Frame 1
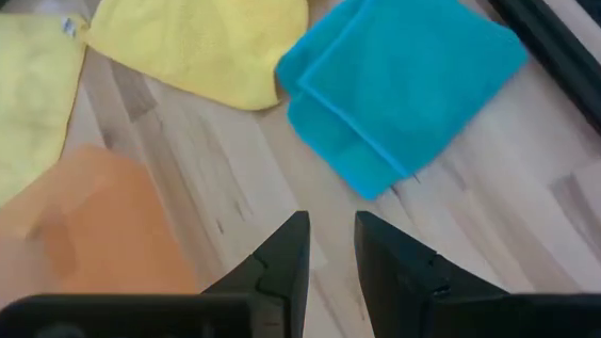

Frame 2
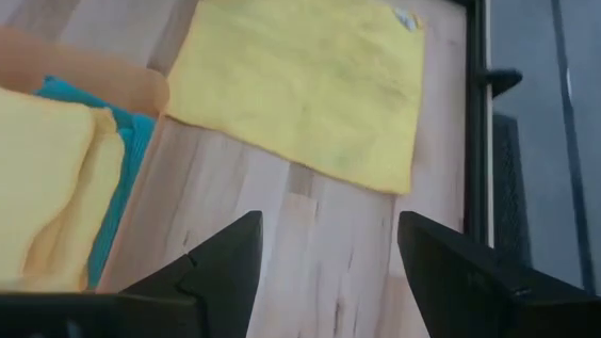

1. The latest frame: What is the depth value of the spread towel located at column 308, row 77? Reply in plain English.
The distance between the lens and the spread towel located at column 308, row 77 is 419 millimetres.
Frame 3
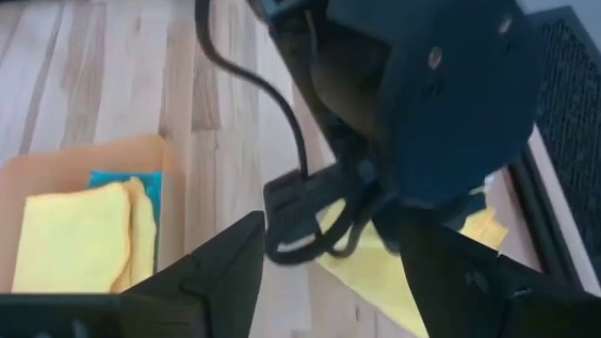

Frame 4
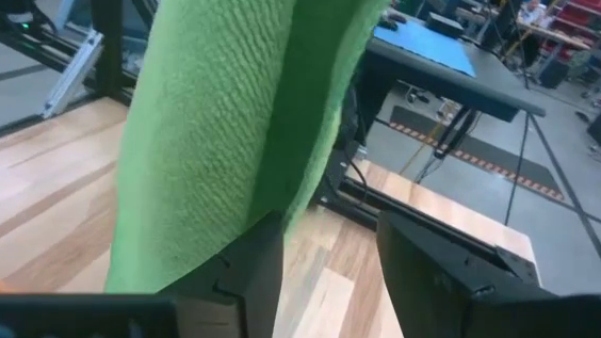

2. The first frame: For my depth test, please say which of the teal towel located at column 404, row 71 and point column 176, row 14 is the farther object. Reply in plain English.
Seen from the camera, of the teal towel located at column 404, row 71 and point column 176, row 14 the further one is point column 176, row 14.
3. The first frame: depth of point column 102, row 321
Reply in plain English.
The camera sees point column 102, row 321 at a depth of 35 millimetres.
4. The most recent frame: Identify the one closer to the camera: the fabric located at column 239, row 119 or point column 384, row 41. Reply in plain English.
The nearer to the camera, of the fabric located at column 239, row 119 and point column 384, row 41, is the fabric located at column 239, row 119.
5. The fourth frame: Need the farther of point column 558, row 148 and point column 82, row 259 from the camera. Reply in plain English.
Between point column 558, row 148 and point column 82, row 259, the greater distance from the camera belongs to point column 558, row 148.
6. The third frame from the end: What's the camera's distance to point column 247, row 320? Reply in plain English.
The camera is separated from point column 247, row 320 by 88 millimetres.
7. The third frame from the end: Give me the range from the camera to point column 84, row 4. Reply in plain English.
The camera is separated from point column 84, row 4 by 361 millimetres.
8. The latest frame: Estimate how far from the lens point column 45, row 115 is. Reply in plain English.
Point column 45, row 115 has a depth from the camera of 501 millimetres.
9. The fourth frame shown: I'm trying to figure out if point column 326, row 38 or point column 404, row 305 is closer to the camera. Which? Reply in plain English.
For point column 326, row 38 versus point column 404, row 305, closer to the camera is point column 404, row 305.
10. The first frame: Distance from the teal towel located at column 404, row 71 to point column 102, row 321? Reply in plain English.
The teal towel located at column 404, row 71 lies at a distance from point column 102, row 321 of about 284 millimetres.
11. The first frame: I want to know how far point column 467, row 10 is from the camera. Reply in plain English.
Relative to the camera, point column 467, row 10 sits at a depth of 268 millimetres.
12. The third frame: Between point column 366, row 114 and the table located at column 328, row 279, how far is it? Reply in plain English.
Between the table located at column 328, row 279 and point column 366, row 114, the distance is 273 millimetres.
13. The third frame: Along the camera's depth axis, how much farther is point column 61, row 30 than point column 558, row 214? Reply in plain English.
The extra depth of point column 61, row 30 over point column 558, row 214 is 186 millimetres.
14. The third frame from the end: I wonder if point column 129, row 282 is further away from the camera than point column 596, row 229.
No.
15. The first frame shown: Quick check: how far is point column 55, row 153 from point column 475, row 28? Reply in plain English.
distance from point column 55, row 153 to point column 475, row 28 is roughly 472 millimetres
